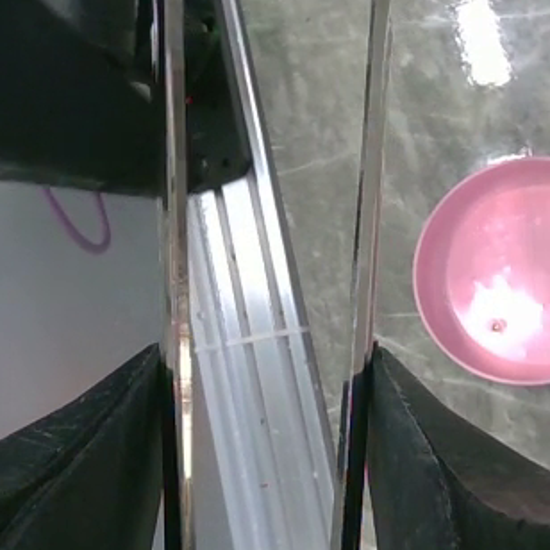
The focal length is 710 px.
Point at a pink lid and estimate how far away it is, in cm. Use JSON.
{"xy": [534, 256], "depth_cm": 35.8}
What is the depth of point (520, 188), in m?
0.362
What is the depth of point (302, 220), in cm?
44.6
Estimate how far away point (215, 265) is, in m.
0.486
